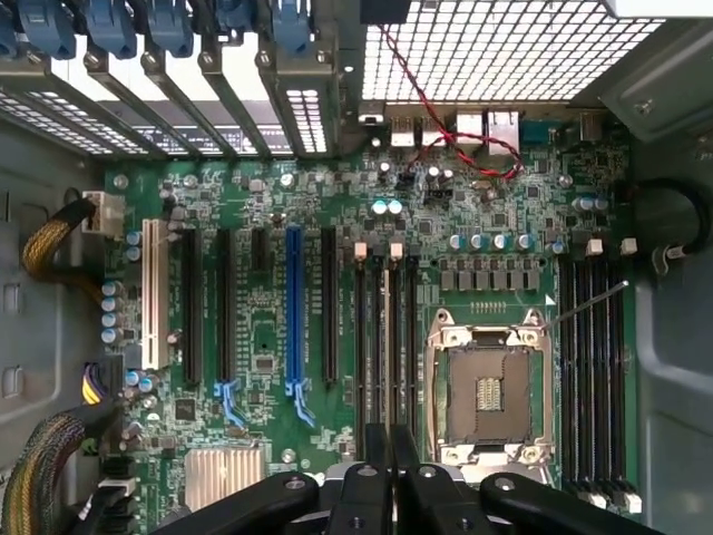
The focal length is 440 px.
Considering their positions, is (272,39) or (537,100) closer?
(272,39)

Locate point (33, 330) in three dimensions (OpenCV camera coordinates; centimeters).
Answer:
(-16.0, 2.9, 21.5)

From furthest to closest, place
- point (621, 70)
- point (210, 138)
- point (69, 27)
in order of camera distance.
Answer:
point (210, 138), point (621, 70), point (69, 27)

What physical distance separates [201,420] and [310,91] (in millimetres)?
198

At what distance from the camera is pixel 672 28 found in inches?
6.47

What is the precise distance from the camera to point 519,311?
26.7 cm

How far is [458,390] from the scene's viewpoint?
0.264 metres

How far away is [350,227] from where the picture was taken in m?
0.267

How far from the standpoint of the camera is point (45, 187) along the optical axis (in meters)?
0.223

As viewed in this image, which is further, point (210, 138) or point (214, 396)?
point (214, 396)

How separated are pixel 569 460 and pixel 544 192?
6.46 inches

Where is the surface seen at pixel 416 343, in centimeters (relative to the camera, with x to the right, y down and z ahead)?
(3.6, 4.3, 26.4)

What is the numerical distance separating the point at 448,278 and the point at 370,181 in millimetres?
75

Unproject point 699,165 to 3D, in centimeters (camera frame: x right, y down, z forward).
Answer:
(17.3, -5.4, 21.9)

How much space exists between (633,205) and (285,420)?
25.1 cm

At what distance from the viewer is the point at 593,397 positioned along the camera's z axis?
265 mm

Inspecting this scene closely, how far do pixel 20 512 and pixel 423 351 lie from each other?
205mm

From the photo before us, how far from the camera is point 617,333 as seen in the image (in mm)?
263

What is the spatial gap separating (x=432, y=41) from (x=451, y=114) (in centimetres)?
7.4

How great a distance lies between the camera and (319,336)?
10.42 inches

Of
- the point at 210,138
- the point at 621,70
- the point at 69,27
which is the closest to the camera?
the point at 69,27

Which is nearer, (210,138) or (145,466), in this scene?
(210,138)

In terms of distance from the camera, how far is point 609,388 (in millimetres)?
265
